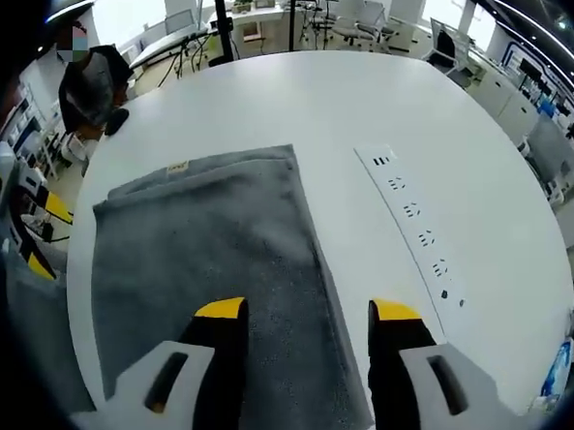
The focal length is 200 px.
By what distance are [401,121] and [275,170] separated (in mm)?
255

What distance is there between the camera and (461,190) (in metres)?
0.233

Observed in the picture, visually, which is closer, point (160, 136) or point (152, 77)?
point (160, 136)

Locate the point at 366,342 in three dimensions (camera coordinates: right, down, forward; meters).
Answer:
(0.075, 0.126, 0.161)

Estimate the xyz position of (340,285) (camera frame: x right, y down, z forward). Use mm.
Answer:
(52, 71, 191)

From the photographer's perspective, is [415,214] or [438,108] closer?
[415,214]

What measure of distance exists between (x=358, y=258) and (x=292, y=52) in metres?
0.601

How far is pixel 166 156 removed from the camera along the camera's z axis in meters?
0.286

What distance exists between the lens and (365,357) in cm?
15.4

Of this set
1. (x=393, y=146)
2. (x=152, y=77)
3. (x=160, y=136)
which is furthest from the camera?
(x=152, y=77)

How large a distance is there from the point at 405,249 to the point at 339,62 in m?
0.510

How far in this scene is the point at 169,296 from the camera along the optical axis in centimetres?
18.5

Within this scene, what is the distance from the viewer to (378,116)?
1.010 feet

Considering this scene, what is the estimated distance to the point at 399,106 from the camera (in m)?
0.328

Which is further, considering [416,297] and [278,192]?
[278,192]

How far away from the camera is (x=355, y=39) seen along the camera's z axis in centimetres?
196.5

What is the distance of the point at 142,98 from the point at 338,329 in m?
0.713

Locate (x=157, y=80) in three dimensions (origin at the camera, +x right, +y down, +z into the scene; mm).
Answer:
(-1974, -1951, 2076)

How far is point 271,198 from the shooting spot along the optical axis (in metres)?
0.238

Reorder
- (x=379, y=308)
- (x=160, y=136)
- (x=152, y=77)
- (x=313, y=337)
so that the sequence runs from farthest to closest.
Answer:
(x=152, y=77) > (x=160, y=136) > (x=313, y=337) > (x=379, y=308)

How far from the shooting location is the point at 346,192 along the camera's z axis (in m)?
0.239

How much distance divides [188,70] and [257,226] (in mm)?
2944

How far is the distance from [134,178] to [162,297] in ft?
0.696
